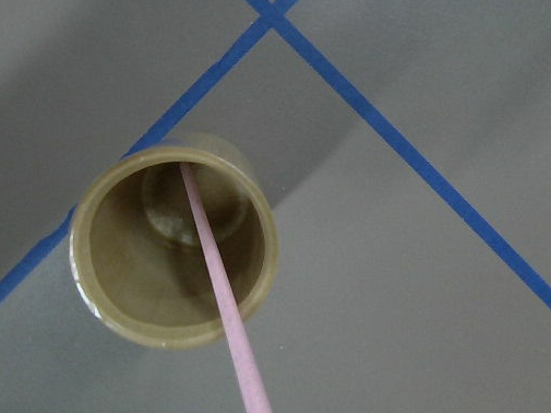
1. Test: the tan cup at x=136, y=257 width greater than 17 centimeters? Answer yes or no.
no
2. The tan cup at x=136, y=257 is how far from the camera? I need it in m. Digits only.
0.263
